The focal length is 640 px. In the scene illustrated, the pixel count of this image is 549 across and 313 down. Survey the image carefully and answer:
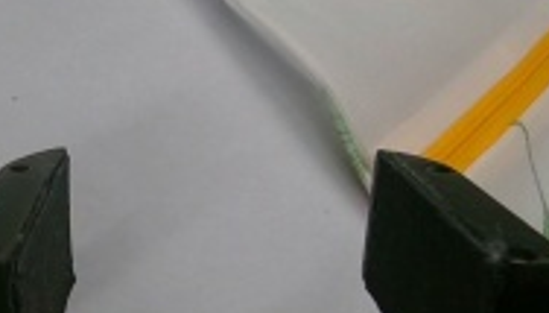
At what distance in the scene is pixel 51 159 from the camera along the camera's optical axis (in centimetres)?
9.7

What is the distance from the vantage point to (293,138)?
0.585 feet

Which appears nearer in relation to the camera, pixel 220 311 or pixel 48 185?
pixel 48 185

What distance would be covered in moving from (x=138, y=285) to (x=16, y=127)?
48 mm

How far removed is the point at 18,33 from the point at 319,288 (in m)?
0.10

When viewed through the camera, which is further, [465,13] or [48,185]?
[465,13]

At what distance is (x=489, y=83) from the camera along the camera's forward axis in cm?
21.9

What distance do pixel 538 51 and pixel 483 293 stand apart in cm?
17.8

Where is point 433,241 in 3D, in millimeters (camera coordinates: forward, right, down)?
(88, 20, 11)

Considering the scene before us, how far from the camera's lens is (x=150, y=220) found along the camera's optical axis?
0.15m

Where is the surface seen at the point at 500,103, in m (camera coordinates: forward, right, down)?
(0.218, 0.070, -0.016)

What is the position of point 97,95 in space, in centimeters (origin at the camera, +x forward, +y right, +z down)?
(15.6, -4.5, -1.6)

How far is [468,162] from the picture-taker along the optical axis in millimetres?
203

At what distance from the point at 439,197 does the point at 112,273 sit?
8.3 centimetres

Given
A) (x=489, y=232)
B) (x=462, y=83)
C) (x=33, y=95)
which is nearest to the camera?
(x=489, y=232)

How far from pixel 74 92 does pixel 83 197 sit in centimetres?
2.8

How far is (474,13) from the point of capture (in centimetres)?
22.9

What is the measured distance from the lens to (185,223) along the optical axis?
0.16m

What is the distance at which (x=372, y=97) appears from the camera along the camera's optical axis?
7.71 inches

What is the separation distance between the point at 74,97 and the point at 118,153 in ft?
0.06

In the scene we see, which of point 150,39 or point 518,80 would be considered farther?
point 518,80

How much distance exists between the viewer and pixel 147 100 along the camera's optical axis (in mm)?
163

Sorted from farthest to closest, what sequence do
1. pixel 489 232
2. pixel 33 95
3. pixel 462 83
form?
pixel 462 83 > pixel 33 95 > pixel 489 232
